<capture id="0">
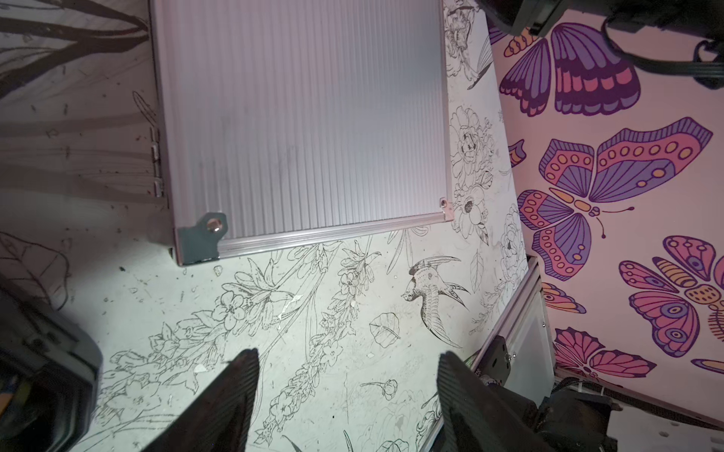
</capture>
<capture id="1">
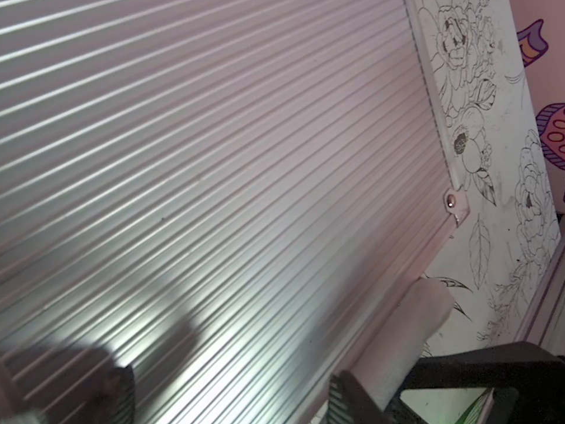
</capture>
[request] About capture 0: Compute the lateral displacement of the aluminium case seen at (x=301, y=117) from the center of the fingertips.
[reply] 0.026 m left
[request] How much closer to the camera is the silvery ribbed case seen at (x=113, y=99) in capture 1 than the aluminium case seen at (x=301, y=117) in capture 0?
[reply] 0.036 m
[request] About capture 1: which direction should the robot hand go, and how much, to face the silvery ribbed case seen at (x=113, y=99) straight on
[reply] 0.030 m left; 0.058 m up
